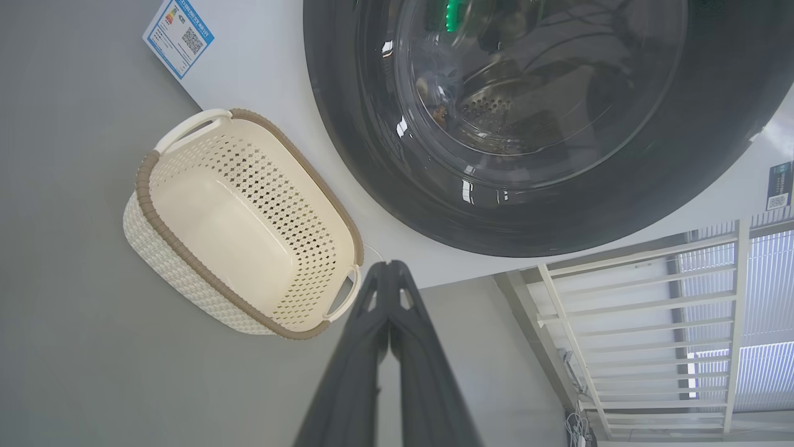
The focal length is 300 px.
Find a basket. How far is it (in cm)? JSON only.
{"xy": [240, 230], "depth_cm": 47.8}
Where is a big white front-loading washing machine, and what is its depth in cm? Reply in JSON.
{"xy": [525, 132], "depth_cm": 36.5}
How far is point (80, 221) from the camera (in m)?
0.320
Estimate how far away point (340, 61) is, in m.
0.329
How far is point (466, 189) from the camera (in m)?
0.394
